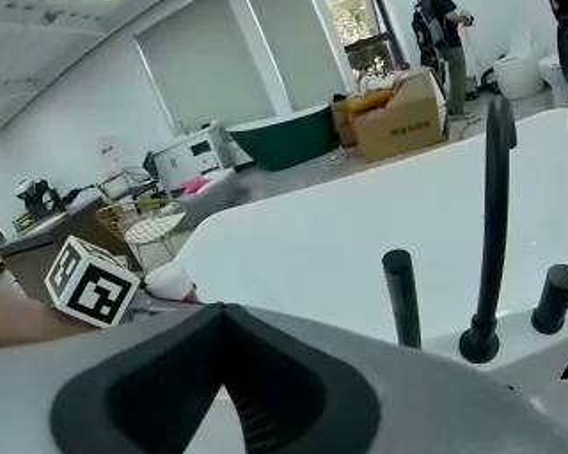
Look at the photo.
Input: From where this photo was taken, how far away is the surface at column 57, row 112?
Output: 3.14 m
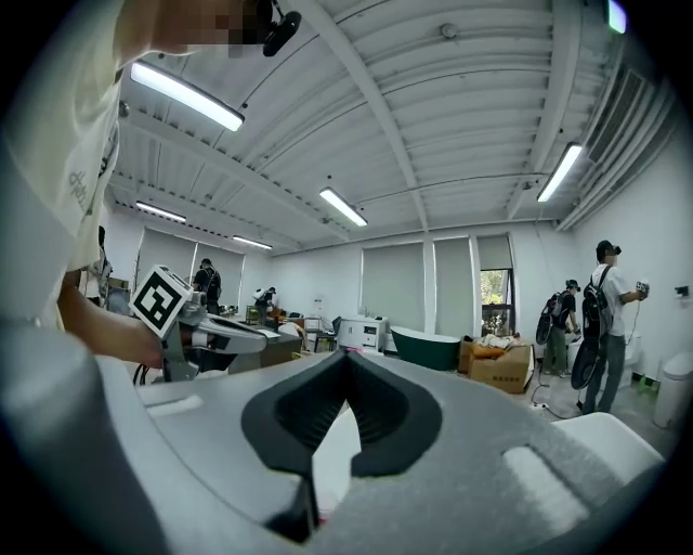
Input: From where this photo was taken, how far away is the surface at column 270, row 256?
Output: 5.55 m
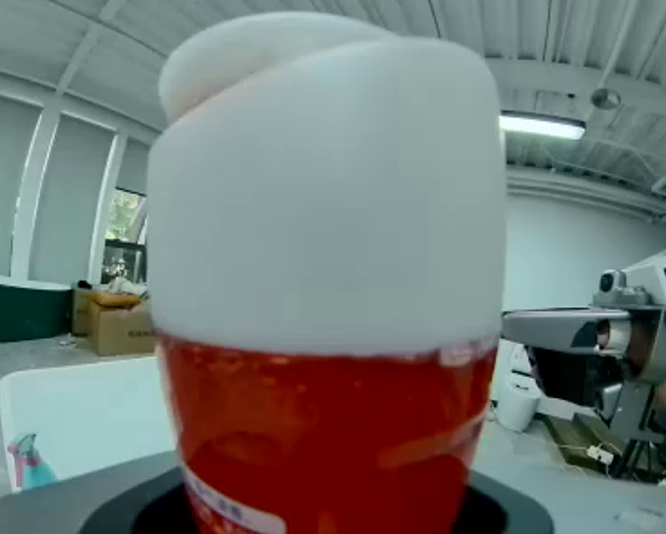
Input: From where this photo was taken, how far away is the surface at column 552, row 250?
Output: 2.87 m
